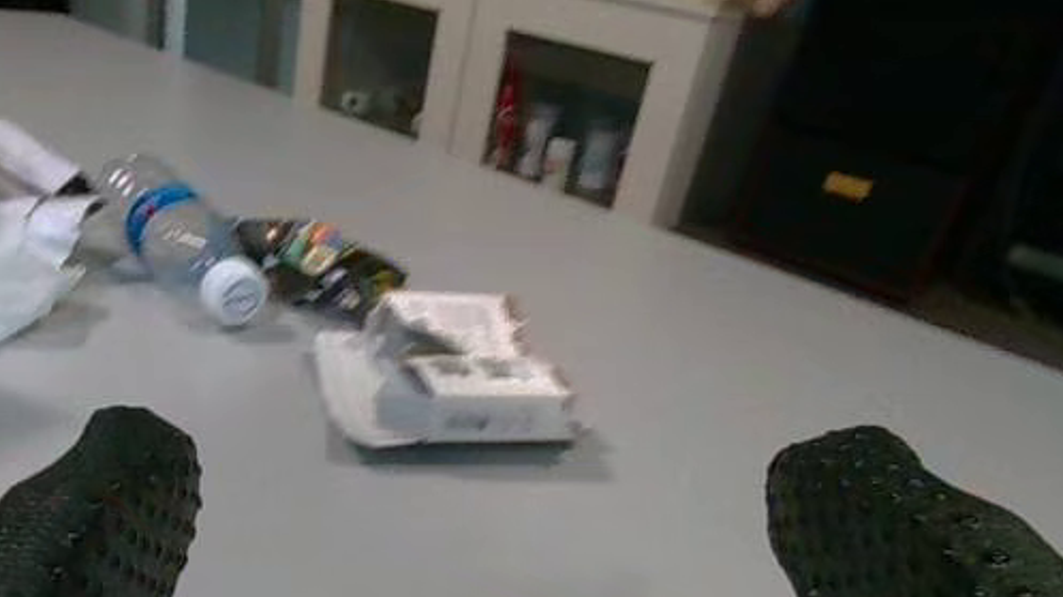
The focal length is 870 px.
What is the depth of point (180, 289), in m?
0.447
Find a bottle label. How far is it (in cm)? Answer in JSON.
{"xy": [167, 195], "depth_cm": 44.0}
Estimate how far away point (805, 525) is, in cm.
9.3
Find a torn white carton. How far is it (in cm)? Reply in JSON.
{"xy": [439, 371], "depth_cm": 34.7}
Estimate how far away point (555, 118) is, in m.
1.308
